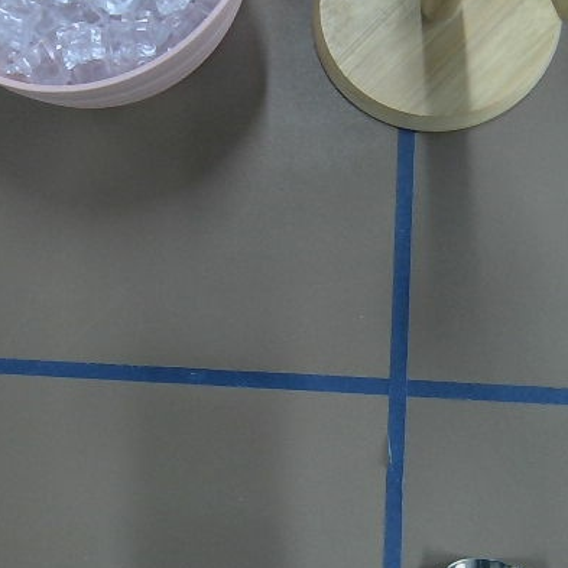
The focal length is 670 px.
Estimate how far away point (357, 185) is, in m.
0.415
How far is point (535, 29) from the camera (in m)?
0.402
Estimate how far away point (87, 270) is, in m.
0.425
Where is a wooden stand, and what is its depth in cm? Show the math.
Location: (432, 46)
Endpoints: (317, 46), (555, 46)
Span in the image = 555 - 317 = 238 px
Real span: about 14.3 cm
Distance = focal length * real span / span in the image = 670 * 14.3 / 238 = 40.3 cm
